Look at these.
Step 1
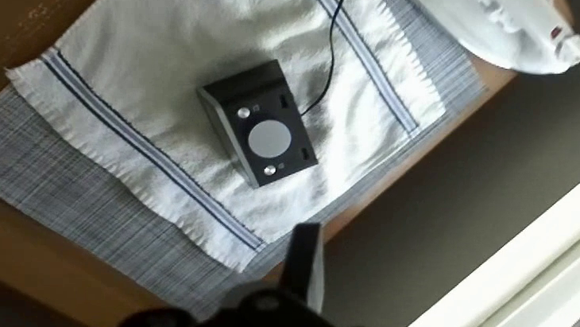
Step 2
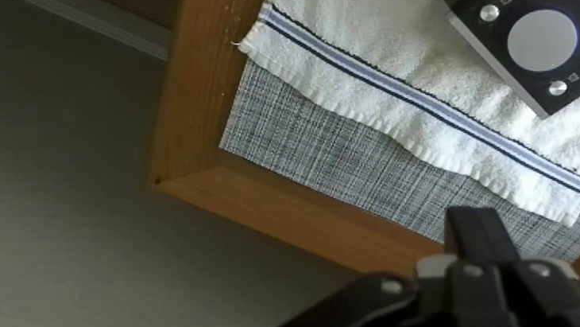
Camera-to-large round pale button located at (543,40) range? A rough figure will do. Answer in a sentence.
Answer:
The range from the camera to the large round pale button located at (543,40) is 323 mm.
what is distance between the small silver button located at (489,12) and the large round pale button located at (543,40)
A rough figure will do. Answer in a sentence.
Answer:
The estimated distance from the large round pale button located at (543,40) to the small silver button located at (489,12) is 35 mm.
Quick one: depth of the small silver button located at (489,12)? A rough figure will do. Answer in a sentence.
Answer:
The camera's distance to the small silver button located at (489,12) comes out to 325 mm.
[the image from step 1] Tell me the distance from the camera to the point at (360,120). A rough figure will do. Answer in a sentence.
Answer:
Looking through the camera, the point at (360,120) is about 632 mm away.
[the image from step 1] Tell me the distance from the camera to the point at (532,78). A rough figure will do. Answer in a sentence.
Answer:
Along the camera's viewing axis, the point at (532,78) is 682 mm out.
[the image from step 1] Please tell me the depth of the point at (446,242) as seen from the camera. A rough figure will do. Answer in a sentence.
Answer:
Measured from the camera, the point at (446,242) is 653 mm away.
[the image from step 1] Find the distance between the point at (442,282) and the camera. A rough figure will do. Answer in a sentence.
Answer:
The point at (442,282) lies at roughly 627 mm from the camera.
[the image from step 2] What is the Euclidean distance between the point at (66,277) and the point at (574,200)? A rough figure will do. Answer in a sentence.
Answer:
The segment joining the point at (66,277) and the point at (574,200) has a length of 590 mm.
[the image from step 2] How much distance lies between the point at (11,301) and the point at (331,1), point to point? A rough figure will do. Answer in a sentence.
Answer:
The segment joining the point at (11,301) and the point at (331,1) has a length of 527 mm.
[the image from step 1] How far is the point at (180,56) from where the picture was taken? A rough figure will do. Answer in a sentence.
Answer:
From where the picture was taken, the point at (180,56) is about 565 mm away.
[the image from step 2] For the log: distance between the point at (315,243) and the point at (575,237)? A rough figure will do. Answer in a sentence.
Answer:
The actual distance between the point at (315,243) and the point at (575,237) is close to 243 mm.
